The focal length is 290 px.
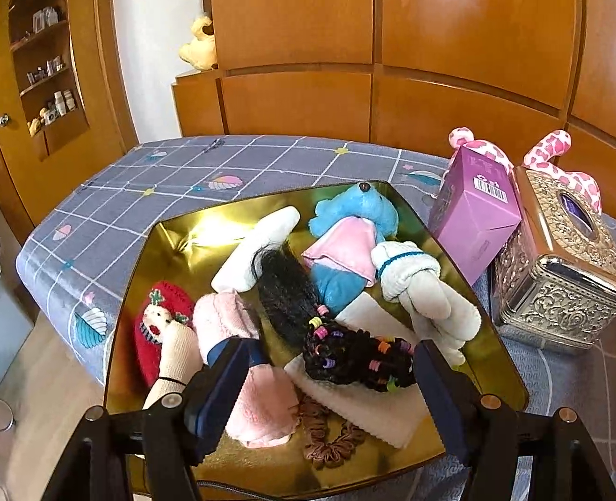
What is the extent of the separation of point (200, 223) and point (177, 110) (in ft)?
2.161

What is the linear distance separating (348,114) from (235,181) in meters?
0.271

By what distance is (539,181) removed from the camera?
0.207 m

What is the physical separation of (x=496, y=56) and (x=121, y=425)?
0.603 m

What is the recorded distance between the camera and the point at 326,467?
0.146 meters

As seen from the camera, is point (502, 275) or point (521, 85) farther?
point (521, 85)

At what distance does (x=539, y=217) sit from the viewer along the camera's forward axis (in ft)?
0.549

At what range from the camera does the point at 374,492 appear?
13.2 cm

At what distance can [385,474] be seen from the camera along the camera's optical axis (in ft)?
0.451

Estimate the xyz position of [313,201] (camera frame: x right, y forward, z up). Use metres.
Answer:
(0.005, 0.312, 0.054)

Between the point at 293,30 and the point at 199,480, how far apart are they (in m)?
0.673

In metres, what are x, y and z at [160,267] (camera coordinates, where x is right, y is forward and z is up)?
(-0.161, 0.285, -0.017)

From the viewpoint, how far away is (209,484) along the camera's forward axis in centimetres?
13.7

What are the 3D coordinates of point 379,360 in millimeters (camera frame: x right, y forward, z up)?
(43, 165, -68)

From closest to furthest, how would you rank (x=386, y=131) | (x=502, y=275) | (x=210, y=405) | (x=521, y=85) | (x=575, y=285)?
(x=210, y=405) < (x=575, y=285) < (x=502, y=275) < (x=521, y=85) < (x=386, y=131)

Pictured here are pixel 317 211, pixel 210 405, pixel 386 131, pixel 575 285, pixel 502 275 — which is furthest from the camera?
pixel 386 131

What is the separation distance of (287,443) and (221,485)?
0.189 feet

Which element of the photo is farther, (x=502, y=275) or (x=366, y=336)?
(x=502, y=275)

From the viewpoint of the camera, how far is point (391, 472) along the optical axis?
0.452 feet

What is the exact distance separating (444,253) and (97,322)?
358 millimetres

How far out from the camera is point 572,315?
14.6 centimetres

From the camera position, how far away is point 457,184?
0.223 metres

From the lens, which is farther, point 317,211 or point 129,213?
point 129,213
